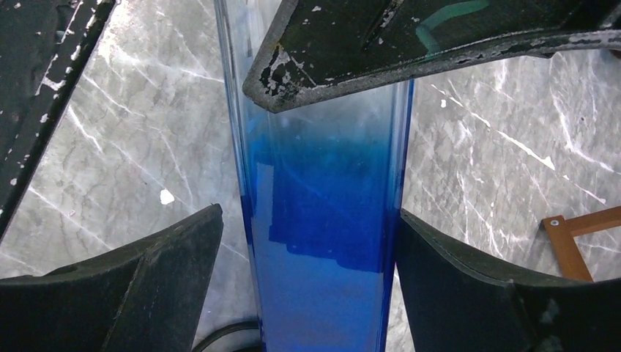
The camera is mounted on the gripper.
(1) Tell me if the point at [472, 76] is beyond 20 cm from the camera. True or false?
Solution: true
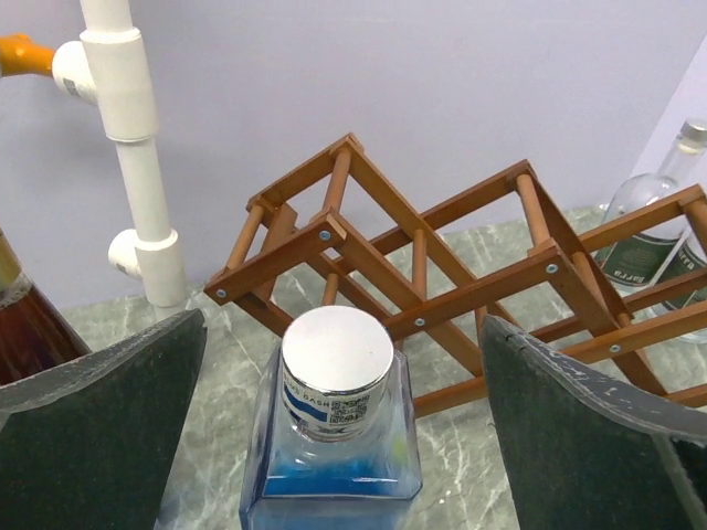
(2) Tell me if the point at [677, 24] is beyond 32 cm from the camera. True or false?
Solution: true
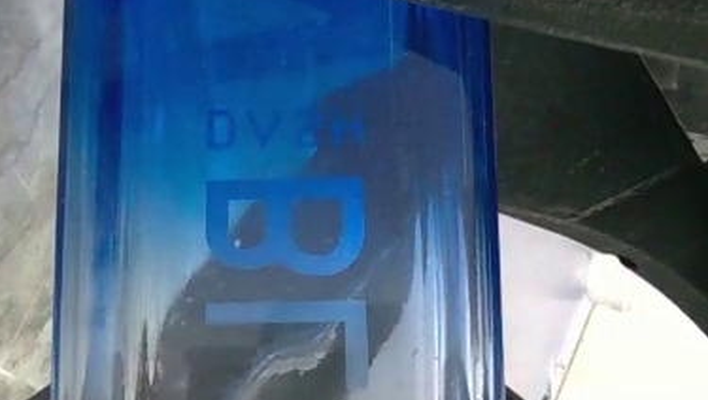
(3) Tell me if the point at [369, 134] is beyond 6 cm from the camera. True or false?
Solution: true
